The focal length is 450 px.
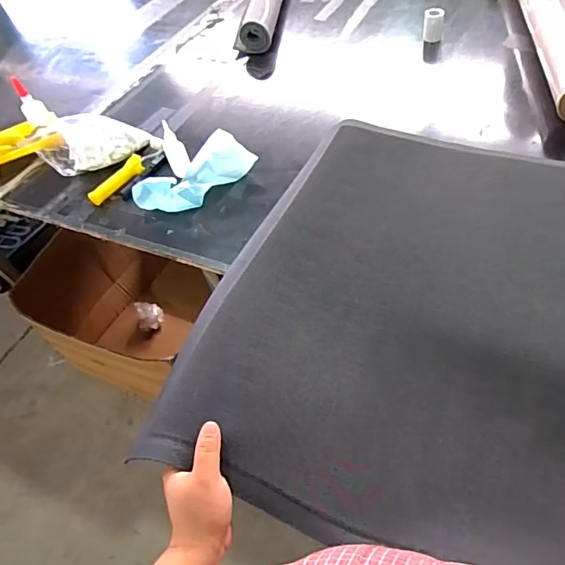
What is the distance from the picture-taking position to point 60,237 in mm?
1643

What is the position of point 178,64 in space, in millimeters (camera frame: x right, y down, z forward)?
(-282, -603, 1324)

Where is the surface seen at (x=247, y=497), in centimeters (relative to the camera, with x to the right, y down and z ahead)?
(-3.4, 22.0, 46.3)

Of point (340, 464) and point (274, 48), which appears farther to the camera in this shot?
point (274, 48)

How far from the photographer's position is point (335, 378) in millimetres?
585

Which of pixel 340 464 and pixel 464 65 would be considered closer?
pixel 340 464

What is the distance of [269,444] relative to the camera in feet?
1.632

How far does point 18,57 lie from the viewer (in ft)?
6.375

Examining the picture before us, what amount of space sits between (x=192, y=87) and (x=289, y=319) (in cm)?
86.2

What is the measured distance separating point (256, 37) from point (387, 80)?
0.374 metres

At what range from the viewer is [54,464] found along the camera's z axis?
1587mm

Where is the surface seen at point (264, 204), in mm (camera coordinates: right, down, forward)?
(-31, -151, 904)

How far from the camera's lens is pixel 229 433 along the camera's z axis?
484 millimetres

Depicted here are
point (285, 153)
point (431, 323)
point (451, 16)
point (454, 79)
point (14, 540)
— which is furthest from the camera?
point (14, 540)

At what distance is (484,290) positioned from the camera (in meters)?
0.681

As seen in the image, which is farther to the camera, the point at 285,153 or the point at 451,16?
the point at 451,16

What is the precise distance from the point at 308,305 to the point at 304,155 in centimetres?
45.4

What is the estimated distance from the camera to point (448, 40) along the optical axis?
1.230m

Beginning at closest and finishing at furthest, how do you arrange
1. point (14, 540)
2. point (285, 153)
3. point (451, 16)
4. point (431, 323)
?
1. point (431, 323)
2. point (285, 153)
3. point (451, 16)
4. point (14, 540)

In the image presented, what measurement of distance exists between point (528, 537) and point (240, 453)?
13.37 inches

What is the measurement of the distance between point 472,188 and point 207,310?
522 millimetres

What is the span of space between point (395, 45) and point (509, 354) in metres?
1.042

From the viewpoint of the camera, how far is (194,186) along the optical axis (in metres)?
0.928
